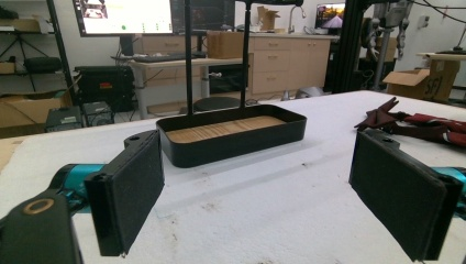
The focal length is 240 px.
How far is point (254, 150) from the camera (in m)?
0.30
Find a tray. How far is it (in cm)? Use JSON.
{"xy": [211, 140], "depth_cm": 26.6}
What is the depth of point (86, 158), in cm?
28.7
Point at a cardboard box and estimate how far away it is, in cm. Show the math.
Location: (223, 41)
Edges: (225, 32), (225, 57)
Apparent span = 57 − 32 = 25 px
True span ≈ 16.5 cm
Depth = focal length × true span / apparent span = 240 × 16.5 / 25 = 158.4 cm
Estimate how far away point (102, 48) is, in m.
2.59
